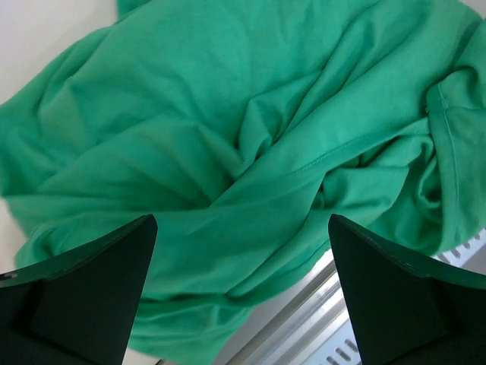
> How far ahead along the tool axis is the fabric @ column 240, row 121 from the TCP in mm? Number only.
65
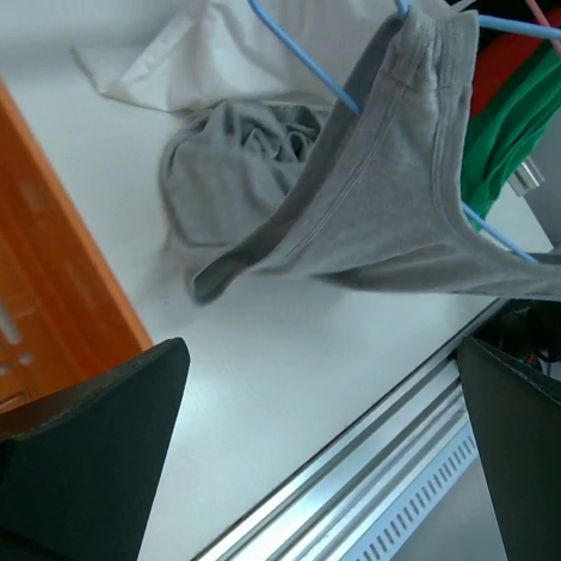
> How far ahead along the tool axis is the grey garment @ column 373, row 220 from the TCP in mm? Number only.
127
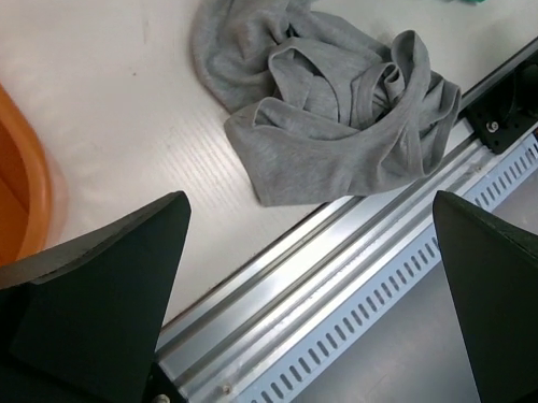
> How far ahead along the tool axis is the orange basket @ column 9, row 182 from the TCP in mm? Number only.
105
